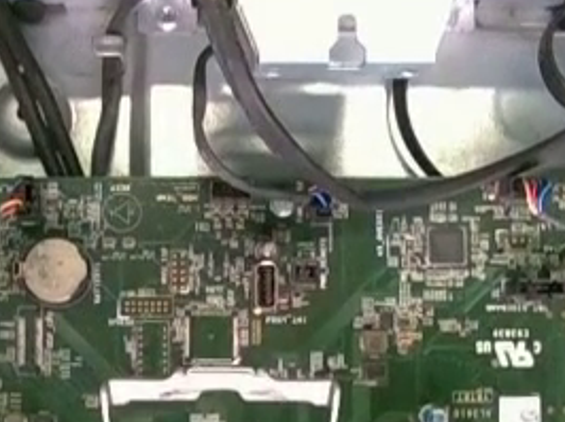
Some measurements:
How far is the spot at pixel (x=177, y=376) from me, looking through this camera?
23.9 cm.
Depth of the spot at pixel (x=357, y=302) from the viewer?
26.7 cm.
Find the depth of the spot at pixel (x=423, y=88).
29.4 cm.
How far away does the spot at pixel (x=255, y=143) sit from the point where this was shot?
28.6 cm.
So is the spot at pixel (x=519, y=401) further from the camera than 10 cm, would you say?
Yes.
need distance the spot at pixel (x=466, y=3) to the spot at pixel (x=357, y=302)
10.8 cm.
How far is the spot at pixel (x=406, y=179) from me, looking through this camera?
27.4 cm.
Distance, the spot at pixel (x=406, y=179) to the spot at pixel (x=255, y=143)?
5.1 cm.
